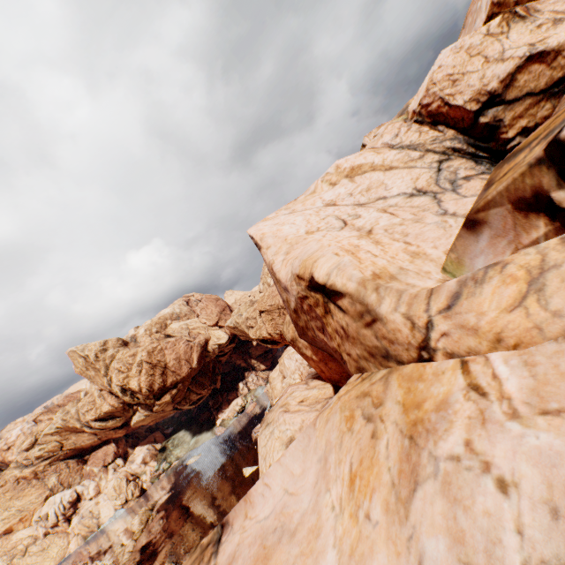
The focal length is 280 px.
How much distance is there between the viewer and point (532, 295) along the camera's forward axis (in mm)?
5277

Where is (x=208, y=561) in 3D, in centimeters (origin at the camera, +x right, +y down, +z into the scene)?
(-193, 731, 739)

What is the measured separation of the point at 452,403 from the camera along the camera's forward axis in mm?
5320

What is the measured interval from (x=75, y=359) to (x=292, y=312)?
89.5 m

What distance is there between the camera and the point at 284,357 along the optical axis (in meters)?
67.2

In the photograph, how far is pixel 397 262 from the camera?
9.27 metres

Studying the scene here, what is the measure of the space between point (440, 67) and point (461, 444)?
19682mm

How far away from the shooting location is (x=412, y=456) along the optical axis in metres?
5.14

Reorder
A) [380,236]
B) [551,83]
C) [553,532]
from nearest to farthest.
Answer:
[553,532], [380,236], [551,83]

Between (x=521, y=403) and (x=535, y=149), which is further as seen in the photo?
(x=535, y=149)

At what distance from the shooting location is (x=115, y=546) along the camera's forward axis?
60781 millimetres

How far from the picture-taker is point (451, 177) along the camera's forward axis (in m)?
15.0

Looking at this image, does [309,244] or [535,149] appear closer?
[535,149]

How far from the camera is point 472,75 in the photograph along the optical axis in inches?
576

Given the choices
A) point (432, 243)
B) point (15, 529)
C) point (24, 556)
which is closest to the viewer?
point (432, 243)

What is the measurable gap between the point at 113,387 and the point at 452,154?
84.4m

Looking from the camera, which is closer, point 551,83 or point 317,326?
point 317,326

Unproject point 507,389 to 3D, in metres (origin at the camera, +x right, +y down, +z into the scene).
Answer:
(3.77, 1.80, 4.73)

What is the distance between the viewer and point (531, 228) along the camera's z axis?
6.33m

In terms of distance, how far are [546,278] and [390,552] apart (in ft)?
17.9

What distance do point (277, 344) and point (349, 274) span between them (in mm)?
67663

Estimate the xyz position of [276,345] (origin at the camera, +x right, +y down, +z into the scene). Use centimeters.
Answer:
(-151, 1658, 7419)

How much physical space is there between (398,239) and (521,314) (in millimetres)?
6354
